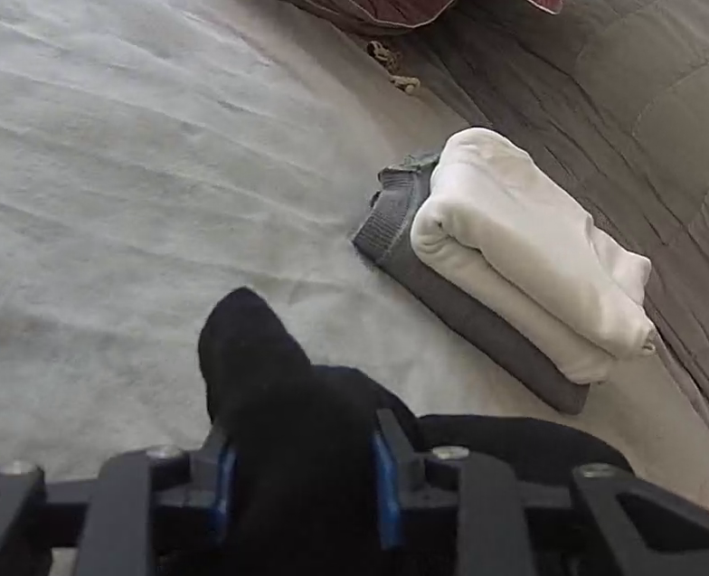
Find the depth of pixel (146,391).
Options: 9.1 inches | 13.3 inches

9.1 inches

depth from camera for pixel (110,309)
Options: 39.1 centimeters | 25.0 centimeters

25.0 centimeters

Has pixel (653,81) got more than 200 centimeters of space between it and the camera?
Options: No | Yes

No

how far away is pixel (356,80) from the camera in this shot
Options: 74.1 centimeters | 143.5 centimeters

74.1 centimeters

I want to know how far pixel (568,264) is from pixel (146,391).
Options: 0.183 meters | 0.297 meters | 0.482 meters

0.297 meters

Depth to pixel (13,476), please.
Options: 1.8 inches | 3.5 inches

3.5 inches

